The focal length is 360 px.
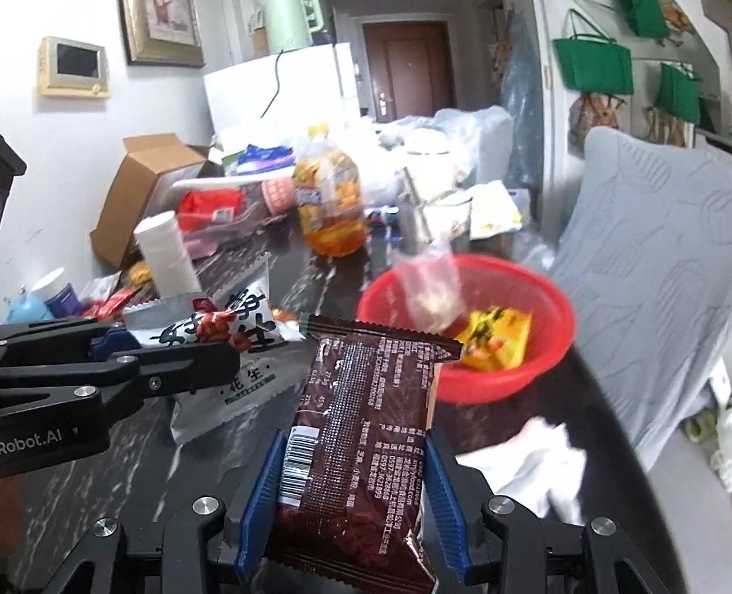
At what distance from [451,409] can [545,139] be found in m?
1.996

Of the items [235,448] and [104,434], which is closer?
[104,434]

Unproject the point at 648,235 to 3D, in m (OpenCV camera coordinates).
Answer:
(0.438, -0.114, 0.421)

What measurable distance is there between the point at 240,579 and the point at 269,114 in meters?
1.224

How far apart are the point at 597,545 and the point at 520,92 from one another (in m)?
2.352

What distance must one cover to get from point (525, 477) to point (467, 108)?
3.769 m

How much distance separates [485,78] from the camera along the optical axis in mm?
2658

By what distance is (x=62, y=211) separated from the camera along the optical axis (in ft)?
1.623

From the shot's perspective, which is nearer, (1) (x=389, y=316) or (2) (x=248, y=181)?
(1) (x=389, y=316)

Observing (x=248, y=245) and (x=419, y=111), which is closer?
(x=248, y=245)

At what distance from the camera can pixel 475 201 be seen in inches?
20.58

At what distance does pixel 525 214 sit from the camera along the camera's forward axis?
1995 millimetres

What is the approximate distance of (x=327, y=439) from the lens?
0.103 meters

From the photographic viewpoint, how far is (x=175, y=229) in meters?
0.421

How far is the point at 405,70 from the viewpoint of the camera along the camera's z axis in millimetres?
3310

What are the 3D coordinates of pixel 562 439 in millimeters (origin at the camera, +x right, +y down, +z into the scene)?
(131, 89, 194)

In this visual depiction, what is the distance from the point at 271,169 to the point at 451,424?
0.667 metres

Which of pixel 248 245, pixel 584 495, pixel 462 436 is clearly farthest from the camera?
pixel 248 245

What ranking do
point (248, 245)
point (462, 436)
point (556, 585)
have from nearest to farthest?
point (556, 585) → point (462, 436) → point (248, 245)

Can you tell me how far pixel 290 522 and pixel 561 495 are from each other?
0.168 meters

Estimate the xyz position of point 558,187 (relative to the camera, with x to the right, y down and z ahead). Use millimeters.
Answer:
(1115, -670, 1792)

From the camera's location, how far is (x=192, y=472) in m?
0.226

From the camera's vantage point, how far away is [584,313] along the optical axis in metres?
0.526
